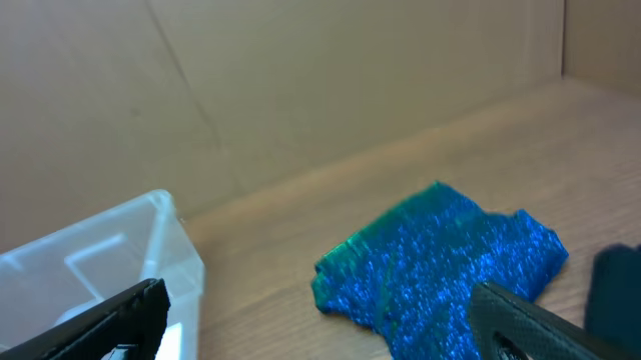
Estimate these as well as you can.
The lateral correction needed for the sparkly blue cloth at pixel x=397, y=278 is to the right.
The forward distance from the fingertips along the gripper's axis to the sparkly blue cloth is 19.8 centimetres.
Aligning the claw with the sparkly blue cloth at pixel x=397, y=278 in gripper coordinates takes 8.3 centimetres to the right and 16.8 centimetres down.
